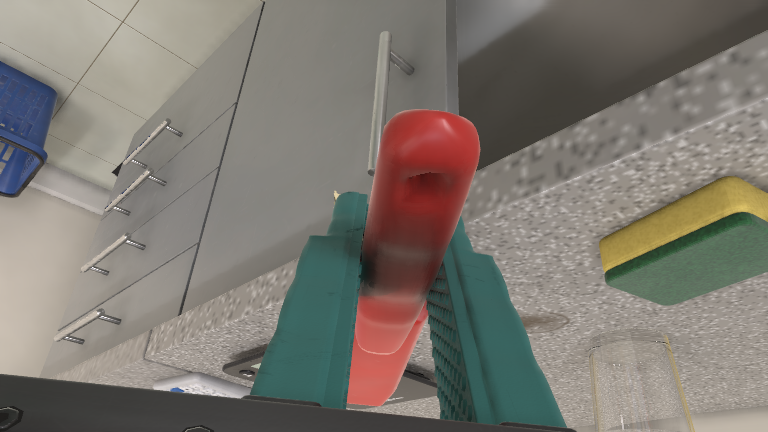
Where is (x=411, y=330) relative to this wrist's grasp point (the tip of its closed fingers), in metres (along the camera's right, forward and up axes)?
(0.007, 0.011, -0.042)

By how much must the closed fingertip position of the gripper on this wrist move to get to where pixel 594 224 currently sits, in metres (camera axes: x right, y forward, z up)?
(0.131, 0.143, -0.001)

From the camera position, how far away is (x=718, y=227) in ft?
0.96

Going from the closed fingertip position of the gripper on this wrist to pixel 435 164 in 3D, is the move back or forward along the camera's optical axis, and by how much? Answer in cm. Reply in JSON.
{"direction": "back", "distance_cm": 10.3}

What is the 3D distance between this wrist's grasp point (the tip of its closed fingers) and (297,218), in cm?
39.8

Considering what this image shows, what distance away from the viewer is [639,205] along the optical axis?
1.085ft

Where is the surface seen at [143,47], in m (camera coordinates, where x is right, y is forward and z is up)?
(-0.606, 1.381, 0.425)

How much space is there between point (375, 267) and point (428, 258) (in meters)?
0.02

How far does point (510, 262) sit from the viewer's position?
0.40 meters

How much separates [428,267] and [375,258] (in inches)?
0.56

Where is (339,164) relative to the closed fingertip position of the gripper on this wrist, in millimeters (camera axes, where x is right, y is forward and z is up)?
(-51, 369, 58)

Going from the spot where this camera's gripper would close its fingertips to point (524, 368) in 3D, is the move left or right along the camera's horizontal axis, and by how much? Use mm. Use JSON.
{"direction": "right", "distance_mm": 24}

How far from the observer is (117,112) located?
5.235 ft

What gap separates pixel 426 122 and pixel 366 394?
25.0cm

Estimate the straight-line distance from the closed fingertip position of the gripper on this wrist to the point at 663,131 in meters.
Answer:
0.17

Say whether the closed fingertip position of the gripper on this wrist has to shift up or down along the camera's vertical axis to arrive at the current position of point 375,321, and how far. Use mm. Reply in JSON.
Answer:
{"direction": "down", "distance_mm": 32}

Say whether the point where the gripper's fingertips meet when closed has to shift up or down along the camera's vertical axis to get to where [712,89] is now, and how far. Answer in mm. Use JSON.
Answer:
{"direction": "up", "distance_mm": 67}

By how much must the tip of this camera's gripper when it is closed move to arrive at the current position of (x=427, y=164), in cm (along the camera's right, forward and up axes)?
(0.4, -10.2, 1.4)

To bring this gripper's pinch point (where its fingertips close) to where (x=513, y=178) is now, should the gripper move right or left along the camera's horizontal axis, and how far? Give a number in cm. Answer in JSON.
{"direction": "right", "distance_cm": 7.8}

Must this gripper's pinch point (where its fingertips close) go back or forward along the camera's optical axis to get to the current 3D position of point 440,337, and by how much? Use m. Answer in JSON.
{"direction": "back", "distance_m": 0.066}
